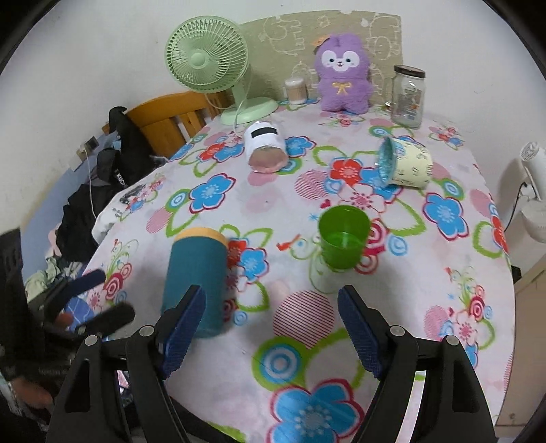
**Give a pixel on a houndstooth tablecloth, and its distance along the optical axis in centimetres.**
I can't see the houndstooth tablecloth here.

**is the flowered tablecloth located at <444, 259> further away than 40cm from cam
(yes/no)**
no

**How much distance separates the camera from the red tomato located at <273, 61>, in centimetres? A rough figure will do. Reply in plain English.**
I can't find the red tomato in this picture.

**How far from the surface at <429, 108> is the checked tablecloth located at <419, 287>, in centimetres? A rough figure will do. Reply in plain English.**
I can't tell, because I don't see any checked tablecloth.

**Guess how far the surface at <419, 245> is from the lens. (in centimetres) A rough figure will do. Reply in plain English.**
I'd estimate 20cm.

**I'd like the distance from the camera to the surface at <256, 95>. (in centimetres) A rough figure will do. Reply in plain English.**
It's about 58cm away.

